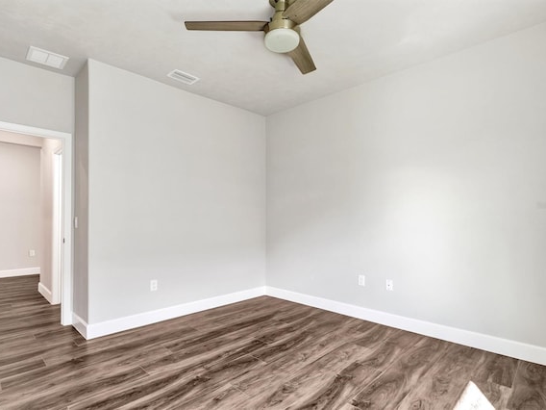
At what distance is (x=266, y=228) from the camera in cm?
480

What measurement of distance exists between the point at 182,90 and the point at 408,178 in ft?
9.16

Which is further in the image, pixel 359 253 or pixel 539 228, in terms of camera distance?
pixel 359 253

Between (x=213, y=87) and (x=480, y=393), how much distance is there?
147 inches

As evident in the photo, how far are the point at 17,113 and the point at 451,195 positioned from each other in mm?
4273

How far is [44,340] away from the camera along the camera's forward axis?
2.91 metres

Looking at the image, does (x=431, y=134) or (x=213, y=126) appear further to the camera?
(x=213, y=126)

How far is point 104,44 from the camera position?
9.08ft

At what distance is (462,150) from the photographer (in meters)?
2.97

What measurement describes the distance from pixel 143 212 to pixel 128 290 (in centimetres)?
84

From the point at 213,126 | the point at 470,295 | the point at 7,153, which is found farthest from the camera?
the point at 7,153

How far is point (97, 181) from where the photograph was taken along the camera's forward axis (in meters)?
3.06

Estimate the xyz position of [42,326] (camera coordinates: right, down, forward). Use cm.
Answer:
(-245, 129, 326)

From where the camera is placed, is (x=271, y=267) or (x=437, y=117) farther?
(x=271, y=267)

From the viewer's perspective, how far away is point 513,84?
2721 mm

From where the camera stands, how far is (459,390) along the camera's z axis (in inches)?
85.8

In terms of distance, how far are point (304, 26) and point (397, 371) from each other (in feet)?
9.18

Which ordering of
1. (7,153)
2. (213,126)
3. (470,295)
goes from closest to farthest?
(470,295)
(213,126)
(7,153)

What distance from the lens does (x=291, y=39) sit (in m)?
2.28

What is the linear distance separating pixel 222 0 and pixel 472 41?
2.21 metres

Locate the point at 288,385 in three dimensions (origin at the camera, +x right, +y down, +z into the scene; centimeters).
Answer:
(11, 127, 221)

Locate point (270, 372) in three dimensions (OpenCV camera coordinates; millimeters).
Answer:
(-21, 1276, 2383)

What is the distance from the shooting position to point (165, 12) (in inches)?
92.7
